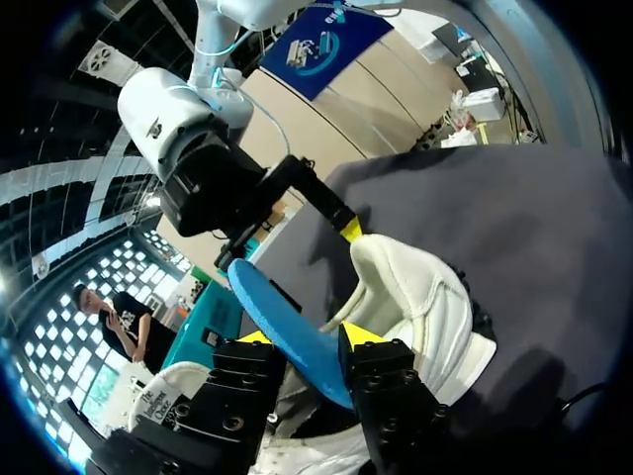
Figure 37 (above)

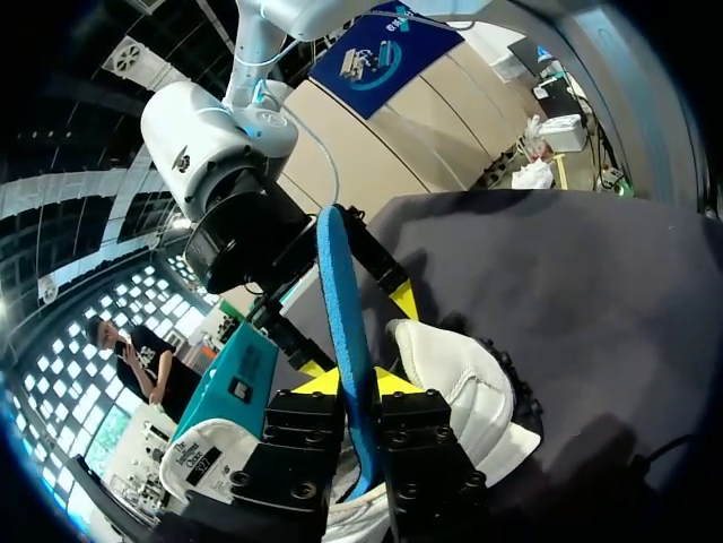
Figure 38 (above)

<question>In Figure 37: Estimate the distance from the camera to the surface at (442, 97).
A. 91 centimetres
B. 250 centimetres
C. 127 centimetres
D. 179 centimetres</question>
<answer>D. 179 centimetres</answer>
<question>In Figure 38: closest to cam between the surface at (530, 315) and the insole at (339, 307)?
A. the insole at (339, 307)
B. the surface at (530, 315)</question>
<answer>A. the insole at (339, 307)</answer>
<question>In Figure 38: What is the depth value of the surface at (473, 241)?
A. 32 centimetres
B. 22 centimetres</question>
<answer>A. 32 centimetres</answer>
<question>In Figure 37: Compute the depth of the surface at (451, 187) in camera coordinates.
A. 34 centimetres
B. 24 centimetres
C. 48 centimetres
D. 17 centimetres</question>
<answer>B. 24 centimetres</answer>
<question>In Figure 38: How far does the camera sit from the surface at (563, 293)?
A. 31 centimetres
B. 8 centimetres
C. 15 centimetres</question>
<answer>C. 15 centimetres</answer>
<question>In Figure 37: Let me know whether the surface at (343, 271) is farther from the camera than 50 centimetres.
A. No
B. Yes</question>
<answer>A. No</answer>
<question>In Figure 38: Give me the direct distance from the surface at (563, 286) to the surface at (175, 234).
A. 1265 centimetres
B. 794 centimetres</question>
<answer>B. 794 centimetres</answer>
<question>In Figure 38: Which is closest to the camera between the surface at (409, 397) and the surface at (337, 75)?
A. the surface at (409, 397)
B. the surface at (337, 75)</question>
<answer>A. the surface at (409, 397)</answer>
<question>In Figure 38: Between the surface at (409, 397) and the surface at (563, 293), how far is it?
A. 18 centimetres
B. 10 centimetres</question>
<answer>A. 18 centimetres</answer>
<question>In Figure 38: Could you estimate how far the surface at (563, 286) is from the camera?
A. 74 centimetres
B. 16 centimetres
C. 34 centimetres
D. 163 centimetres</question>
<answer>B. 16 centimetres</answer>
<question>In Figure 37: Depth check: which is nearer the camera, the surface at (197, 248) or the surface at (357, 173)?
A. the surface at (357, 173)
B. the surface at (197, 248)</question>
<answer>A. the surface at (357, 173)</answer>
